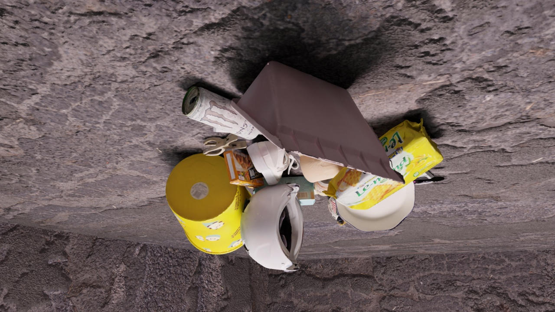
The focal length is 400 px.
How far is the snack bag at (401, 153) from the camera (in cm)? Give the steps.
Edges: (327, 194), (428, 135)
True size ≈ 25.0 cm
Apparent size = √((428 − 327)² + (194 − 135)²) = 117 px
Depth = focal length × true size / apparent size = 400 × 25.0 / 117 = 85.5 cm
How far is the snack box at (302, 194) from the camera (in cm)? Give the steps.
Edges: (255, 188), (315, 202)
True size ≈ 18.0 cm
Apparent size = √((315 − 255)² + (202 − 188)²) = 62 px
Depth = focal length × true size / apparent size = 400 × 18.0 / 62 = 116.1 cm
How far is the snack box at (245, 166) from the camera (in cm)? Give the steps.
Edges: (237, 149), (246, 186)
True size ≈ 9.4 cm
Apparent size = √((246 − 237)² + (186 − 149)²) = 38 px
Depth = focal length × true size / apparent size = 400 × 9.4 / 38 = 98.9 cm
